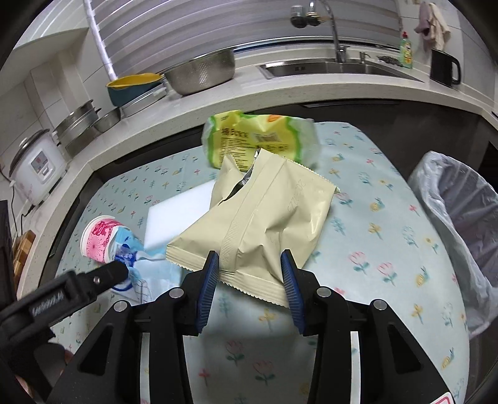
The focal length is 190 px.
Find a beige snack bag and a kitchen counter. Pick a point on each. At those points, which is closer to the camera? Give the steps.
Beige snack bag: at (265, 224), depth ≈ 12.1 cm
Kitchen counter: at (280, 96), depth ≈ 35.1 cm
Depths: 12.1 < 35.1
Closer to the camera: beige snack bag
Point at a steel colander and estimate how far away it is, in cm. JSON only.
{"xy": [199, 71], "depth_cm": 44.6}
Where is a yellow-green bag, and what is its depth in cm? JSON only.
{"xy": [258, 137], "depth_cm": 22.9}
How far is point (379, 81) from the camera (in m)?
0.319
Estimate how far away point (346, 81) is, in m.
0.325
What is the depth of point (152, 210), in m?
0.226
